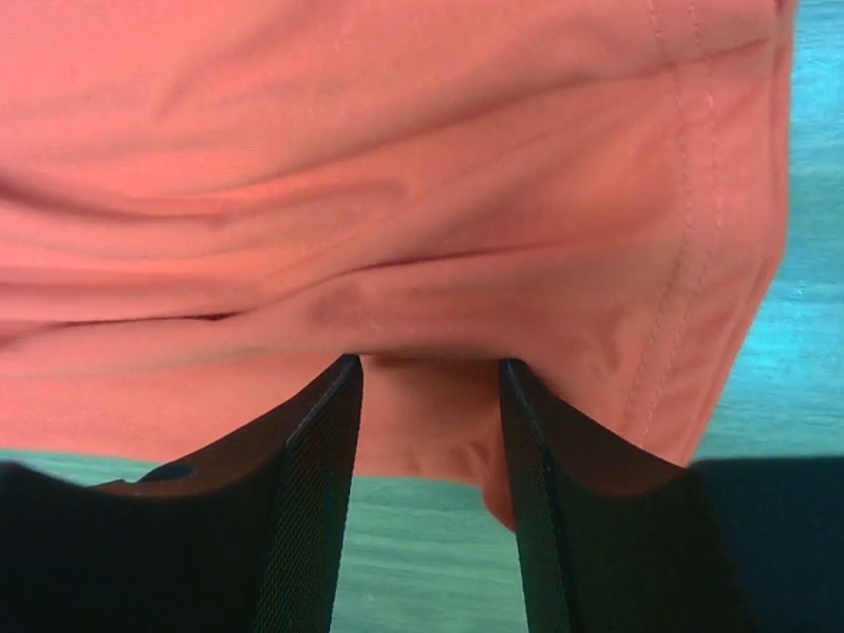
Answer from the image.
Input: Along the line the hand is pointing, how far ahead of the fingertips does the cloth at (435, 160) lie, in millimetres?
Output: It's 32 mm.
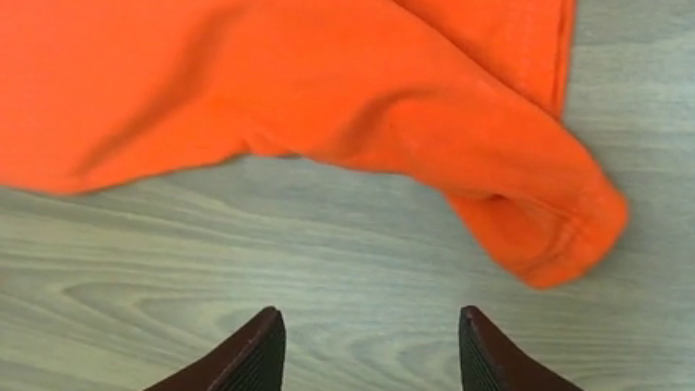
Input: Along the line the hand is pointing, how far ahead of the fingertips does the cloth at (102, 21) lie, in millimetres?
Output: It's 173 mm.
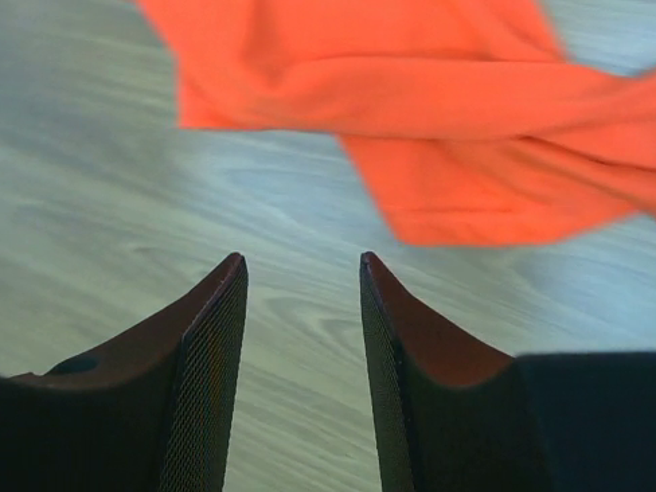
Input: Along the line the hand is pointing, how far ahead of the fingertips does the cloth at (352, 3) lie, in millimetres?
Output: It's 150 mm.
